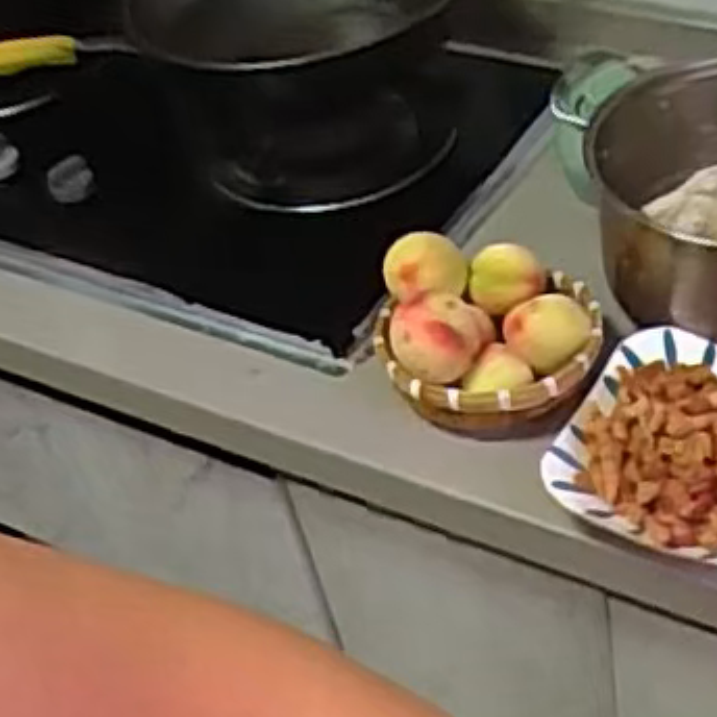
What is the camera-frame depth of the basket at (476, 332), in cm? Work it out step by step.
Edge pixels: (375, 333), (604, 332)
True span across the view ≈ 16.2 cm
Span in the image = sqrt((604 - 375)^2 + (333 - 332)^2) = 229 px
Focal length ≈ 1220 px
Depth = focal length * true span / span in the image = 1220 * 16.2 / 229 = 86.3 cm
